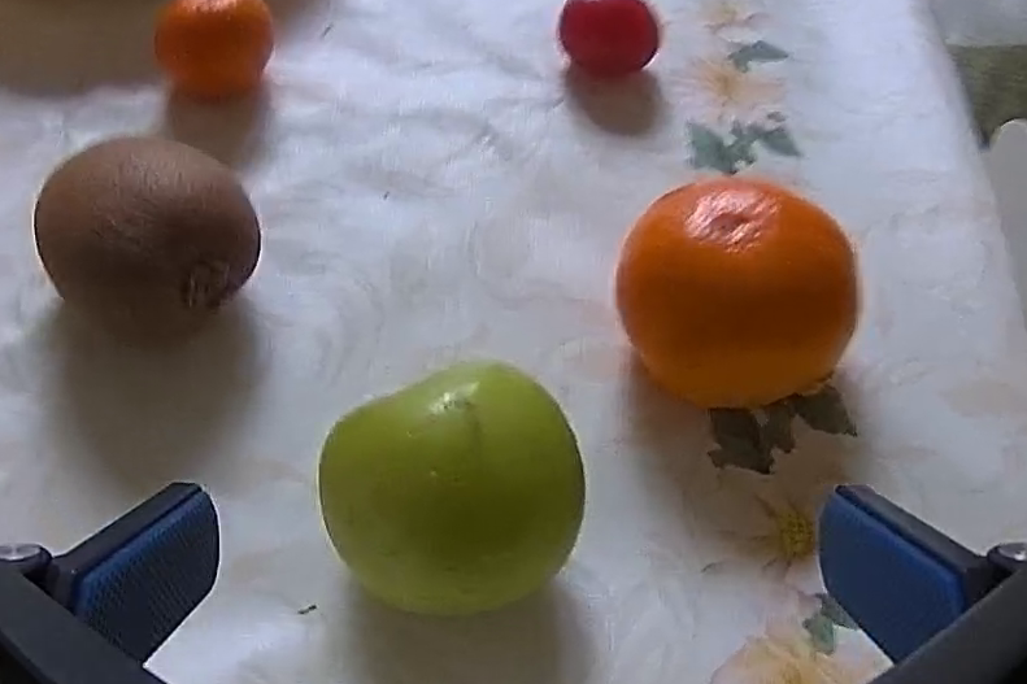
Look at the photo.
When the large orange seen at (736, 292) is pulled away from the fuzzy brown kiwi, which side of the large orange seen at (736, 292) goes first, left or right?

Right.

Would sliding the round green apple leftward in the image start closing the horizontal gap to the large orange seen at (736, 292)?

No.

Suppose the picture is reflected across a vertical line. Would the round green apple then sit to the right or left of the fuzzy brown kiwi?

Left.

